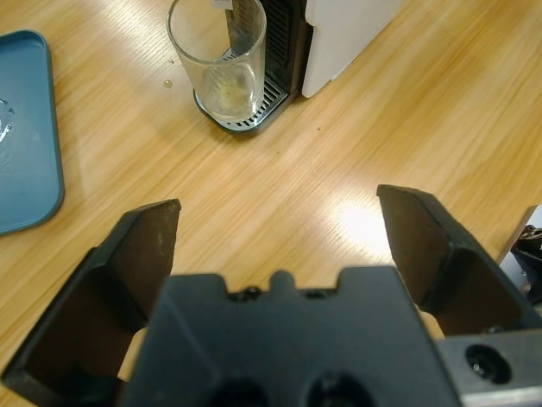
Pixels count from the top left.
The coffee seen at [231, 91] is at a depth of 220 mm.
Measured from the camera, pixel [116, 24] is 320 mm away.
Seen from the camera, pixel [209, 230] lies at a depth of 267 mm.
